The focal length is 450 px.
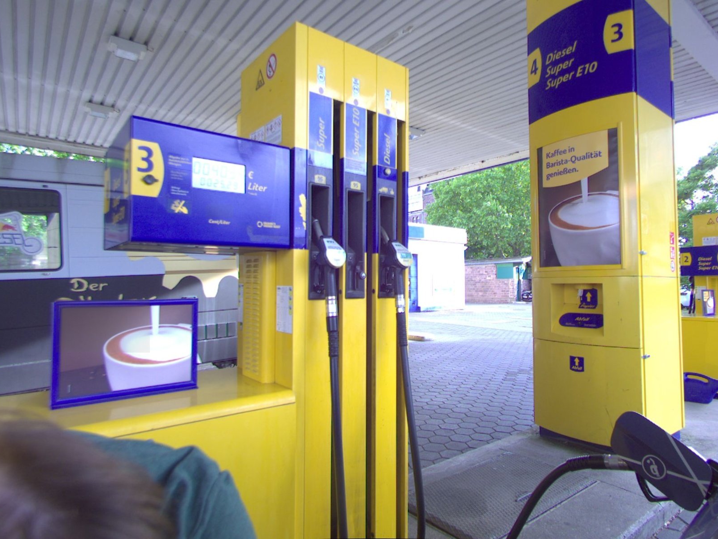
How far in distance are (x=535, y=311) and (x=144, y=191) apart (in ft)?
10.8

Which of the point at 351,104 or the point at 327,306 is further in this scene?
the point at 327,306

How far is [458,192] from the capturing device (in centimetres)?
3975

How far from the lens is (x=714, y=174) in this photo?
23.3 m

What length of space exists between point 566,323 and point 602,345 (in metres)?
6.83

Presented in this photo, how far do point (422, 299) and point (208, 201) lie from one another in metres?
22.5

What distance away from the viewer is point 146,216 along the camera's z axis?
1.29m

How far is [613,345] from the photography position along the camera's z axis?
10.6 meters

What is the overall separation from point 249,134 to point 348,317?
372 inches

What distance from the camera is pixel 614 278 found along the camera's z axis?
127 inches

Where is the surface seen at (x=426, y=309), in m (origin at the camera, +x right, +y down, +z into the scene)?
(3.65, 2.06, 23.58)

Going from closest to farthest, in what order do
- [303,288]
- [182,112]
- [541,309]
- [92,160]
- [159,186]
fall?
[182,112], [159,186], [541,309], [92,160], [303,288]

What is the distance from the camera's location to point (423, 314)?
21424mm

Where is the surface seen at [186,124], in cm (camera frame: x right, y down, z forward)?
(-47, -38, 124)

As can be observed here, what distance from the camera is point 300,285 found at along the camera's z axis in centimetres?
2243

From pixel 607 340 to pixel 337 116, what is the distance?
12502mm

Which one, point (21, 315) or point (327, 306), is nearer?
point (21, 315)

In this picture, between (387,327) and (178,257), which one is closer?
(178,257)

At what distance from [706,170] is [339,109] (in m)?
27.3

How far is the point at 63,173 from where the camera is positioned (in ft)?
15.1

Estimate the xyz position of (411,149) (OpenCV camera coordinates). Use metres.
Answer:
(0.21, -0.46, 1.76)

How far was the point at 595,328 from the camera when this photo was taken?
1556cm

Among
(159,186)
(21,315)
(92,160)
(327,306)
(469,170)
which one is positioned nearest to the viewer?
(159,186)
